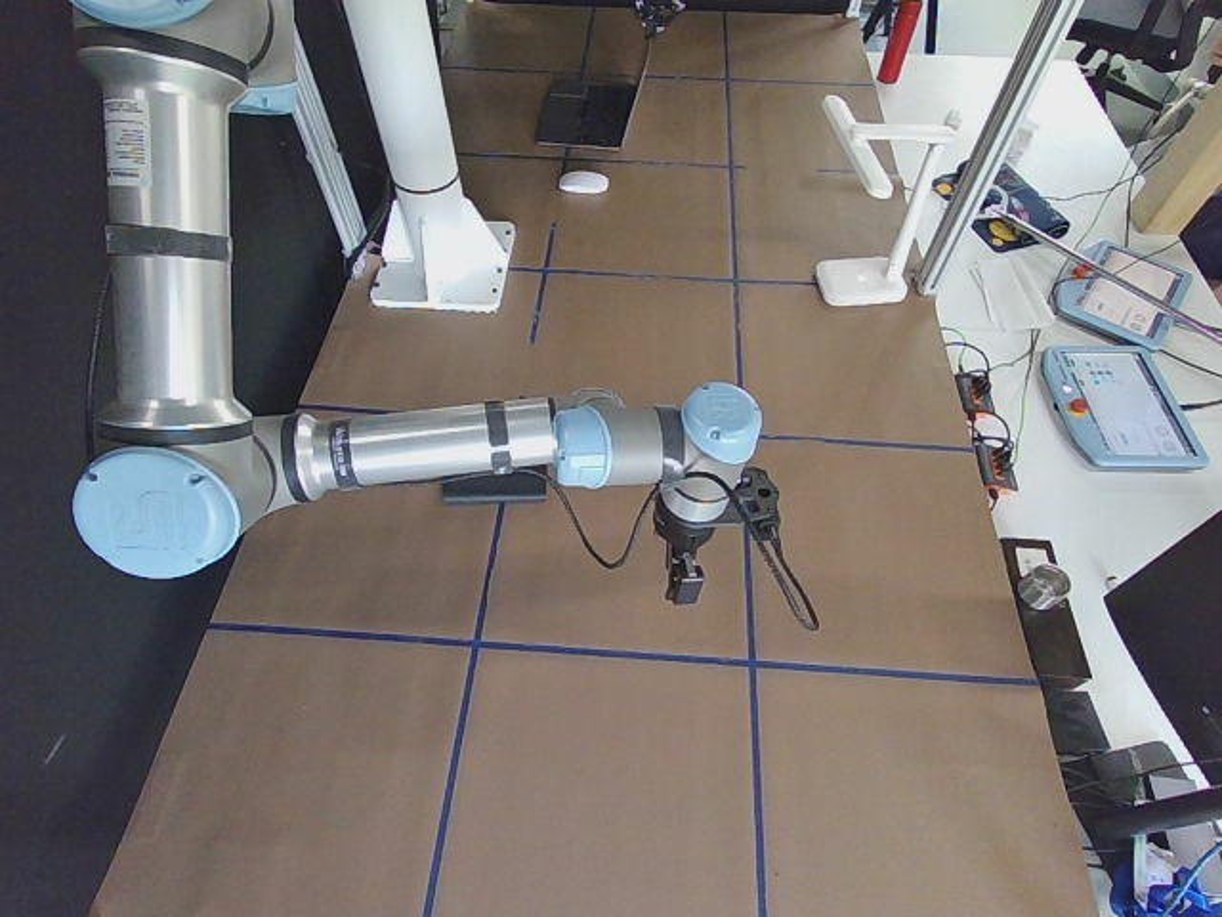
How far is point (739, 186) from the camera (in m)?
1.649
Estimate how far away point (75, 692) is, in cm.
90.8
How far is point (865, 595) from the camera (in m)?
1.071
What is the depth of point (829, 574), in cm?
108.6
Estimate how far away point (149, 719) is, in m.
1.053
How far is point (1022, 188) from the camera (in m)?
1.771
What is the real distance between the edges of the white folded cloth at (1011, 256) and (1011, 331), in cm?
21.7
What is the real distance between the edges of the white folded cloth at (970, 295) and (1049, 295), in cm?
15.9
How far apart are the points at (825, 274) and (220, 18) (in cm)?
117.7
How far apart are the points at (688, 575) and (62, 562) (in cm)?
75.6
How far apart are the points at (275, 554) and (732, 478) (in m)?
0.777
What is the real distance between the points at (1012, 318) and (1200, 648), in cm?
88.1
